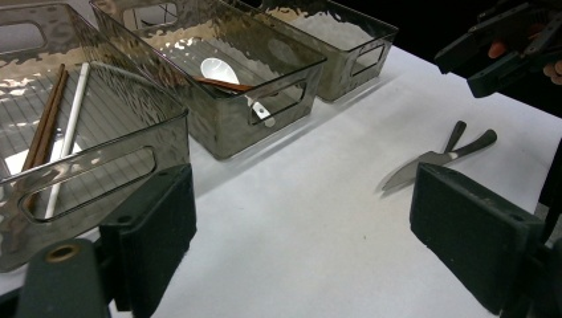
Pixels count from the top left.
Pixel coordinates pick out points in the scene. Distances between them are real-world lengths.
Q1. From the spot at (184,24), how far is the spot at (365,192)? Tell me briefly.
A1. Close to 0.378 m.

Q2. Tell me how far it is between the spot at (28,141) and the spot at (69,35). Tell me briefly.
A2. That's roughly 0.156 m.

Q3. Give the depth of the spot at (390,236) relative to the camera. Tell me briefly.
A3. That's 0.262 m.

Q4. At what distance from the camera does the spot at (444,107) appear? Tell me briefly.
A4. 0.443 m from the camera.

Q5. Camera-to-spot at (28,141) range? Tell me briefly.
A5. Somewhere near 0.274 m.

